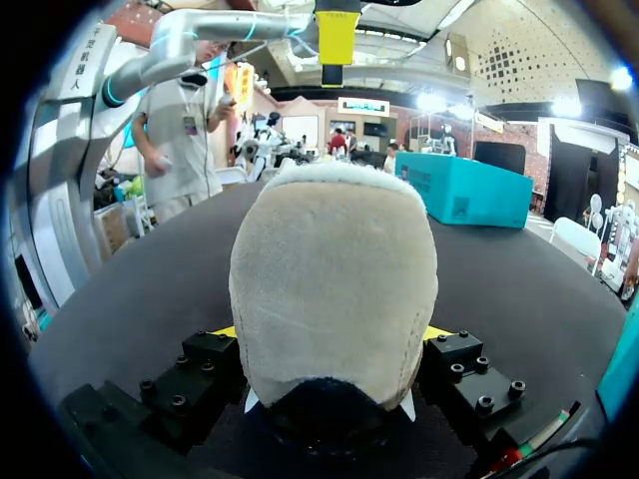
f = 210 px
- Looking at this photo, what's the depth of the spot at (377,115) (feet)? No need to be exact. Return JSON.
- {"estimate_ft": 17}
- Does the camera see the spot at (235,122) at a greater distance than the spot at (360,107)? Return JSON.
- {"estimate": false}
- What distance is the spot at (260,79) from the camera at (feet)? No need to be exact. Return JSON.
- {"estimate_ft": 14}
- Estimate depth: the spot at (443,107). (in feet) No need to be exact. Return JSON.
- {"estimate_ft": 14}
- From the camera's point of view, which is nearer: the spot at (412,125) or the spot at (220,317)? Return JSON.
- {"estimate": "spot at (220,317)"}
